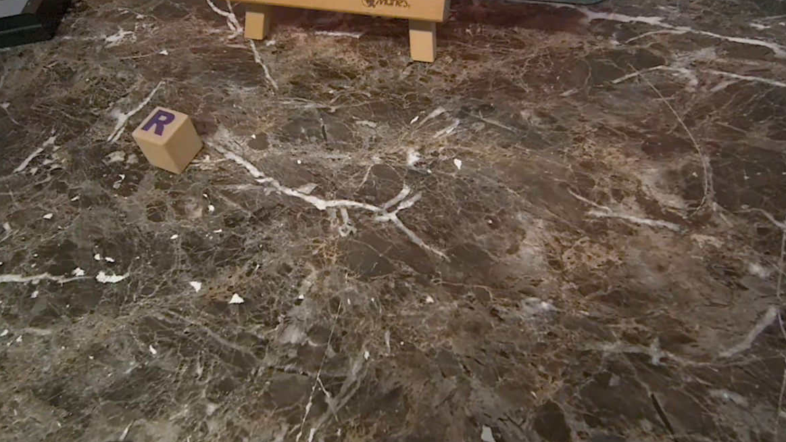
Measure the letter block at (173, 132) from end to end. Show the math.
Real span ≈ 4.2 cm
Edges: (148, 161), (188, 116)
Span in the image = √((188 − 148)² + (161 − 116)²) = 60 px
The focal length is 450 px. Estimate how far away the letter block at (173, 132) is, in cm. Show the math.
Depth = focal length × real span ÷ span in the image = 450 × 4.2 ÷ 60 = 31.5 cm
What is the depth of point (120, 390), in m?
0.242
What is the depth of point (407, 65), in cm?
37.2
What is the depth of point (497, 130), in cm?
32.0
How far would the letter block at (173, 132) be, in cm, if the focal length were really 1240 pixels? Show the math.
Depth = focal length × real span ÷ span in the image = 1240 × 4.2 ÷ 60 = 86.8 cm
